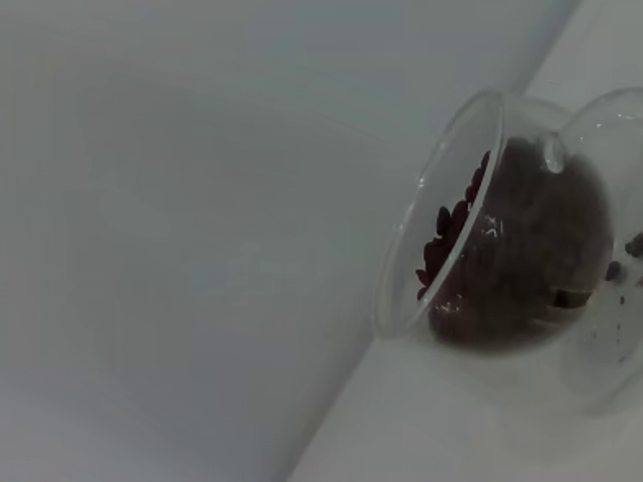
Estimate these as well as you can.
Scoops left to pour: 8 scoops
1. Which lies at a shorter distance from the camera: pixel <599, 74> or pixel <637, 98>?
Pixel <637, 98>
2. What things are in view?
Two clear containers, one mostly full of small dark pieces and the other with a few dark bits, on a pale surface.
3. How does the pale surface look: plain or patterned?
Plain, with no pattern
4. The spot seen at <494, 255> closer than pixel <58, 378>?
Yes
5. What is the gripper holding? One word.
Nothing
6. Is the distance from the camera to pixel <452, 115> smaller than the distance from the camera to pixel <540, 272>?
No
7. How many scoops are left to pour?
There are 8 scoops left to pour.
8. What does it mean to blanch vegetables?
Boil briefly, then cool in ice water
